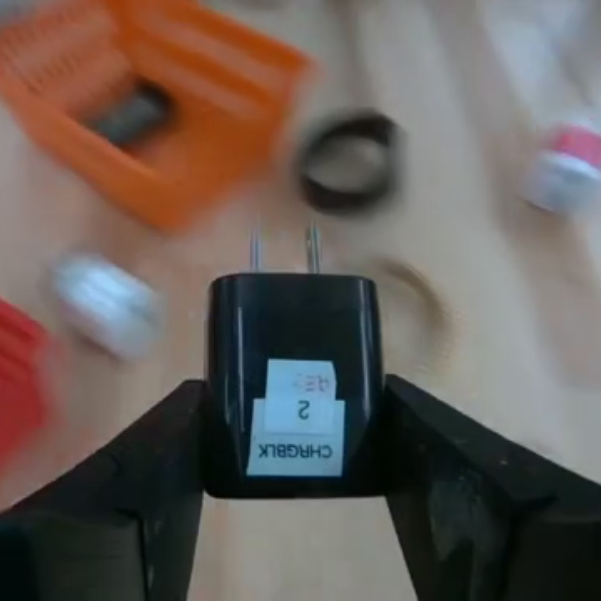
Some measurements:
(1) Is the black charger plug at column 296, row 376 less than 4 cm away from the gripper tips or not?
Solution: yes
